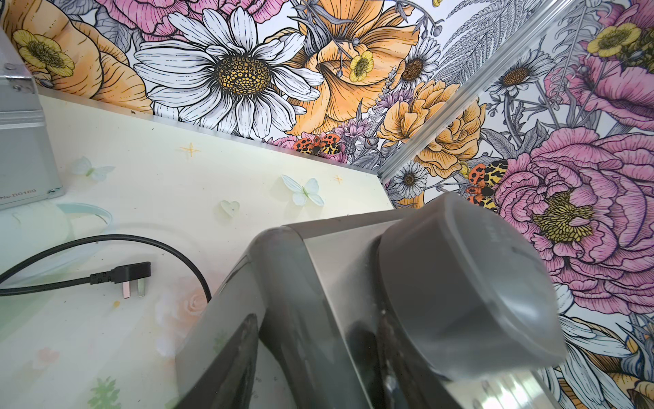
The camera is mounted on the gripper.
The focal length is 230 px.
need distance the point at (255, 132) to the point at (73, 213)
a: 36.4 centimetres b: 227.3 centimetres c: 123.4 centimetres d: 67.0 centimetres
a
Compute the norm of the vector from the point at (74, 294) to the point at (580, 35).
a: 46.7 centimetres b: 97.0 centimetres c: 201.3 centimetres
b
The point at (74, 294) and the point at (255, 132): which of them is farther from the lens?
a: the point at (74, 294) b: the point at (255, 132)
b
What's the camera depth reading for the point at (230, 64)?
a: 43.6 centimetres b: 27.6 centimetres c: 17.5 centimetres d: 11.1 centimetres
a
